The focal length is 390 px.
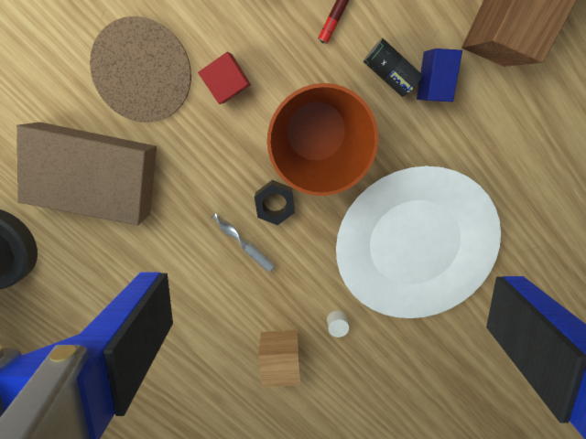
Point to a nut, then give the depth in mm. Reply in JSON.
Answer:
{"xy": [270, 213], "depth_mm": 406}

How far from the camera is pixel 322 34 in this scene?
13.92 inches

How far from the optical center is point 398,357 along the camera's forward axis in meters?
0.481

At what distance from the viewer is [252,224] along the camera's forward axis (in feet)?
1.386

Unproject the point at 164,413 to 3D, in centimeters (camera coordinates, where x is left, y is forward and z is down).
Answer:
(16.8, 50.5, 25.4)

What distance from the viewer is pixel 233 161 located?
40.0 centimetres

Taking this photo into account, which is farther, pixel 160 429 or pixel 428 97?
pixel 160 429

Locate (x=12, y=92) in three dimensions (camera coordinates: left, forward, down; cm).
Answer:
(27.2, 37.6, -12.3)

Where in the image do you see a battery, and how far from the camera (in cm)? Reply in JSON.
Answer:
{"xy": [393, 68], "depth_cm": 34.8}

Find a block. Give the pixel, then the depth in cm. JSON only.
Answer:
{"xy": [224, 78], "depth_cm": 34.4}

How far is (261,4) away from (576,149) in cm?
34.8

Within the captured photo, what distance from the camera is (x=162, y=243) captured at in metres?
0.428

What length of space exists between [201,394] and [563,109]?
52.3 cm

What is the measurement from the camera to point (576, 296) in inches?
17.95

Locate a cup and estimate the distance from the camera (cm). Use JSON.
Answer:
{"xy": [322, 139], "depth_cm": 39.0}

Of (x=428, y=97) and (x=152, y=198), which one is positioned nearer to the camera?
(x=428, y=97)

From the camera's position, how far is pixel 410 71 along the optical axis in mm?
351

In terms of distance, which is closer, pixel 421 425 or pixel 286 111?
pixel 286 111

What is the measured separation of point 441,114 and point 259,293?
274 millimetres

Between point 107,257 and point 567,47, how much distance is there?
516 mm

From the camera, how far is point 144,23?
35.4cm

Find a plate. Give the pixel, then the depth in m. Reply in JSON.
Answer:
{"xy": [418, 241], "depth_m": 0.427}
